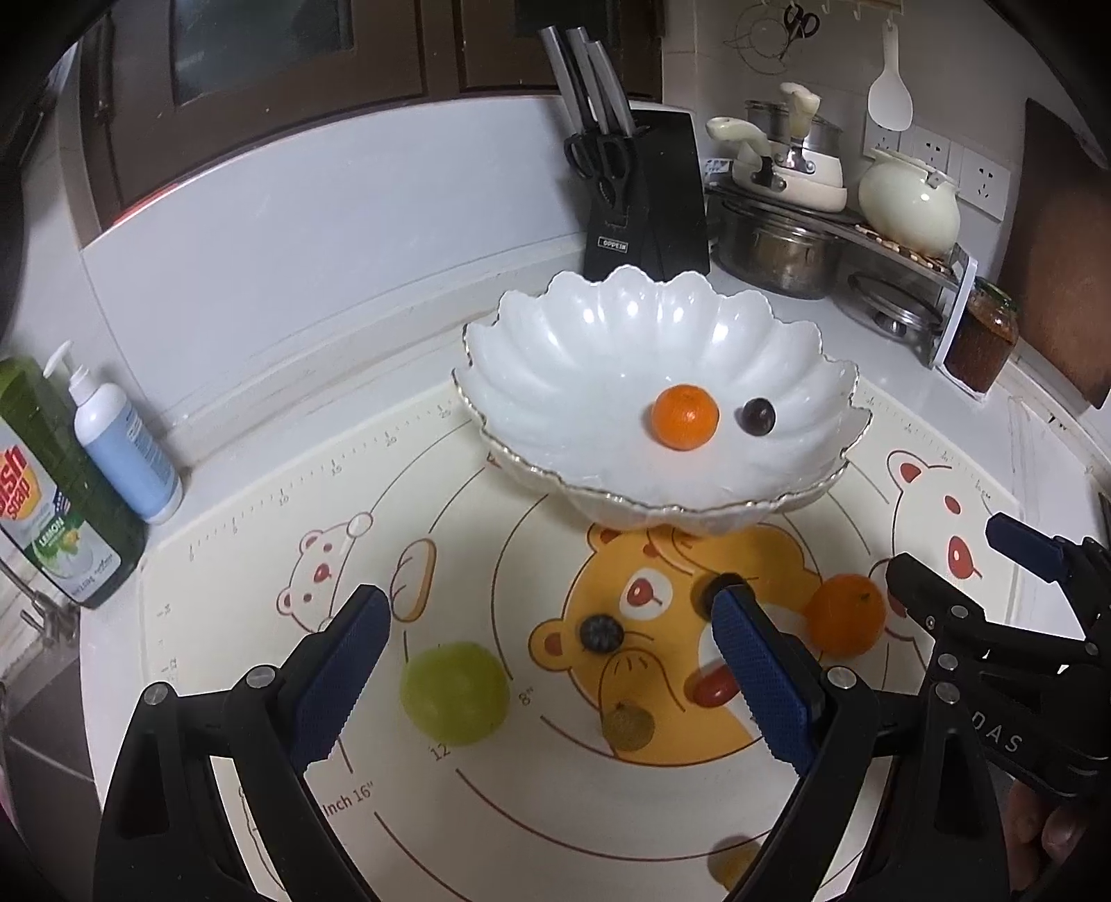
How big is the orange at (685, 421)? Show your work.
Actual span ≈ 4.4 cm
Opposite edges: (685, 384), (685, 450)
Apparent span = 450 - 384 = 66 px
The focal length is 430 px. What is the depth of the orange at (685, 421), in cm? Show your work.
Depth = focal length × actual span / apparent span = 430 × 4.4 / 66 = 28.7 cm
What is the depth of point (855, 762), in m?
0.04
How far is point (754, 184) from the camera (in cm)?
43.1
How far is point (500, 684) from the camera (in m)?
0.16
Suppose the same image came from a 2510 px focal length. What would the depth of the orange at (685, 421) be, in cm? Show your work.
Depth = focal length × actual span / apparent span = 2510 × 4.4 / 66 = 167.3 cm
